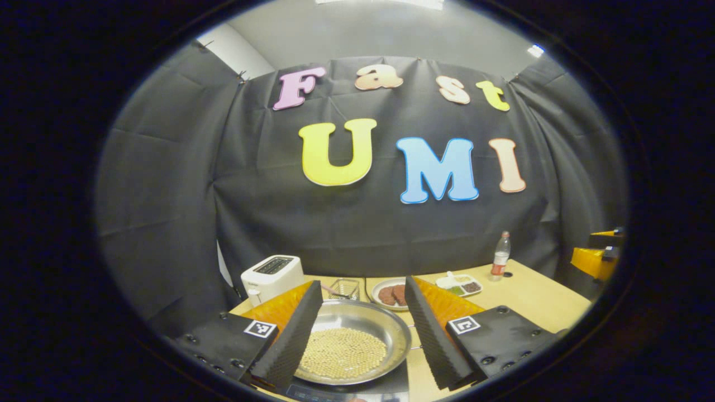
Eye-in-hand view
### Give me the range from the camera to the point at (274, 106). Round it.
About 0.78 m

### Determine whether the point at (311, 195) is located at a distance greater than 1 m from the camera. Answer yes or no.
No

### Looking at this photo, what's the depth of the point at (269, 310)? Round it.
About 0.08 m

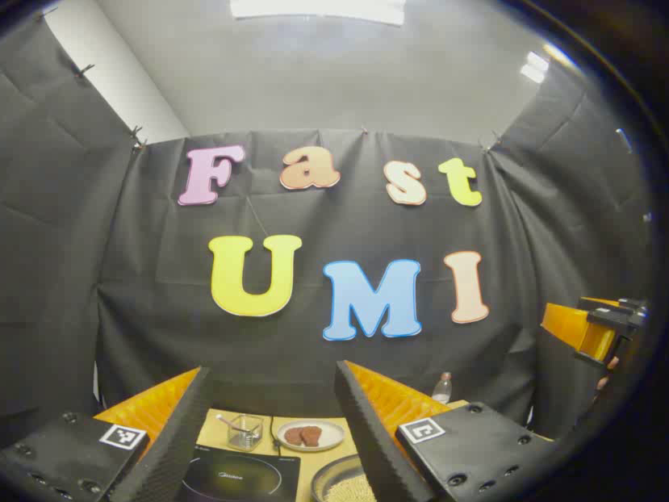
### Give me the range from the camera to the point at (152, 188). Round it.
About 0.98 m

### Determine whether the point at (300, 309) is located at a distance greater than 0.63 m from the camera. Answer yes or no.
Yes

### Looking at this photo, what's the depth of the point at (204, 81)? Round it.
About 1.71 m

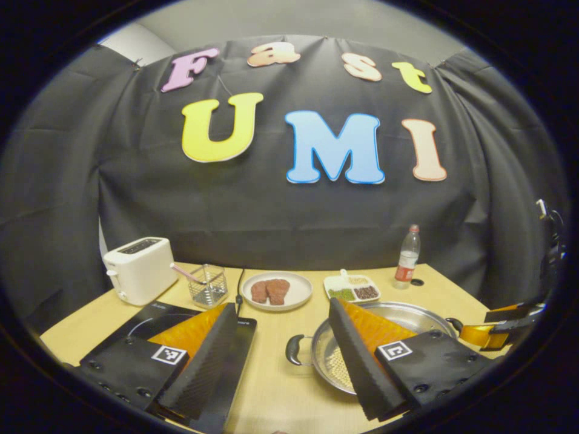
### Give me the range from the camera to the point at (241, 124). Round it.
About 0.65 m

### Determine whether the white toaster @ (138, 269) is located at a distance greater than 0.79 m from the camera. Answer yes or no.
No

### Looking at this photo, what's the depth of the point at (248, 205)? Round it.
About 0.69 m

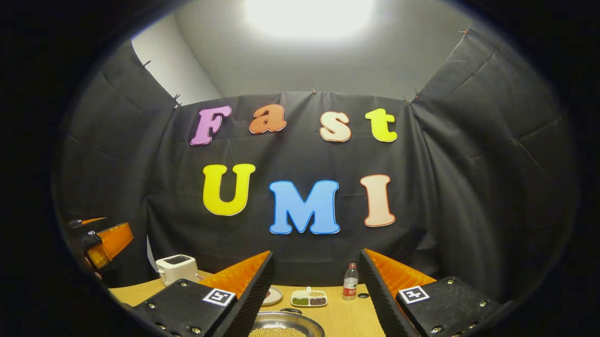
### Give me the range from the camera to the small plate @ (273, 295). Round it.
About 0.57 m

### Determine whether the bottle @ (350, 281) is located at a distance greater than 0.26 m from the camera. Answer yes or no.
Yes

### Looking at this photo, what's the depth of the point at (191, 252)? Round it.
About 0.78 m

